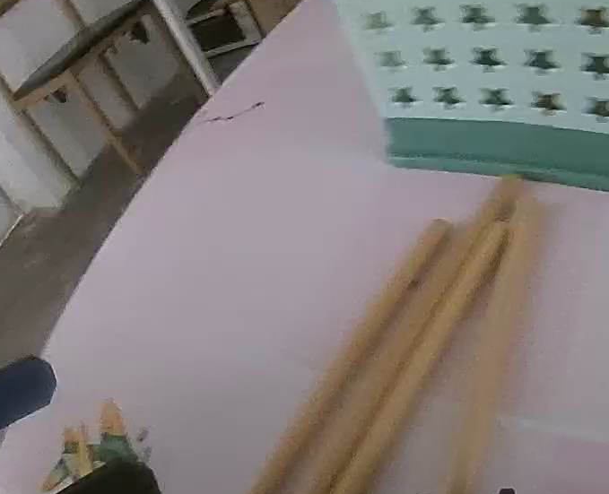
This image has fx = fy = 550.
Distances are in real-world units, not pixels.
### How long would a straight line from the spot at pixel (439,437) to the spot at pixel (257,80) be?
11.5in

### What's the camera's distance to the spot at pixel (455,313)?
6.2in

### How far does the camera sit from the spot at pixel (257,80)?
14.4in

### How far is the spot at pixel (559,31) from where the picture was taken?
5.8in

